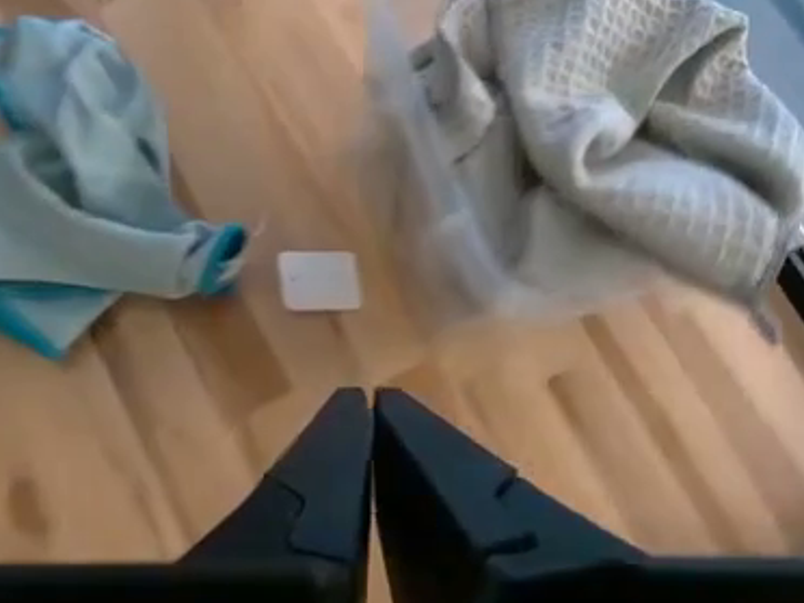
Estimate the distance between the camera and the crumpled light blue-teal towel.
13.1 inches.
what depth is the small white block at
16.4 inches.
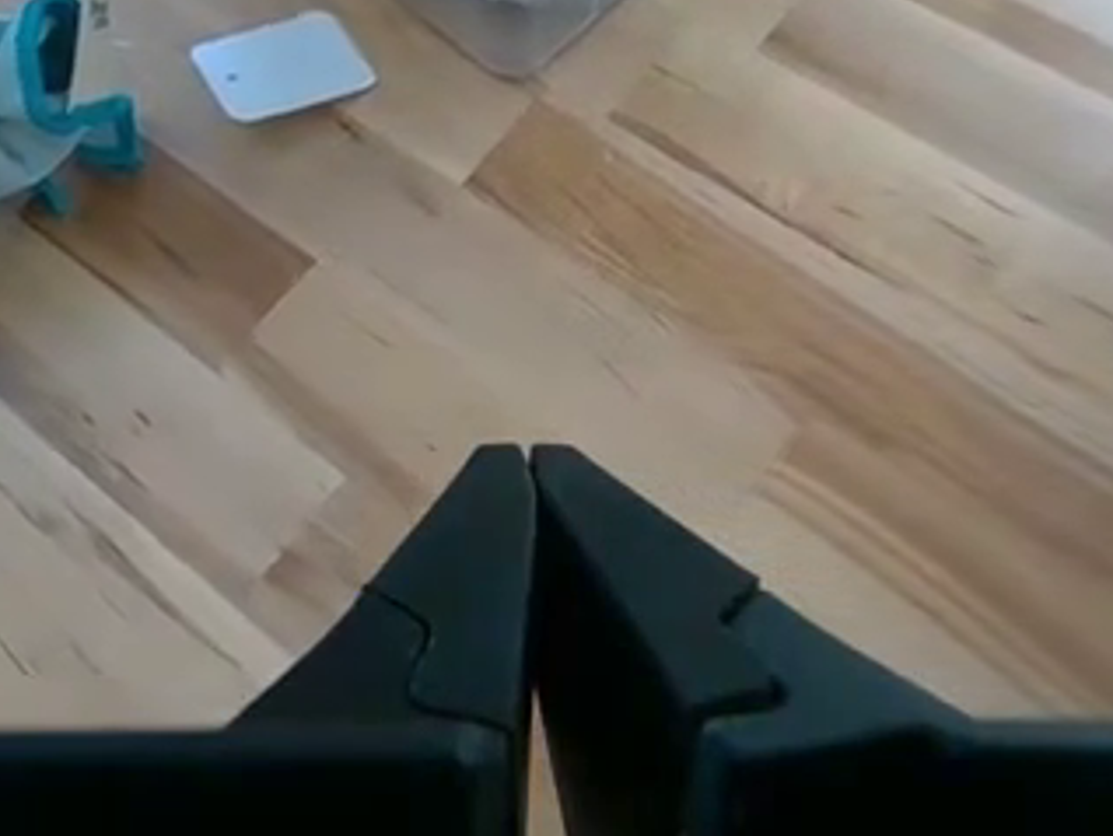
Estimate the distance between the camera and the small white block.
14.3 inches.
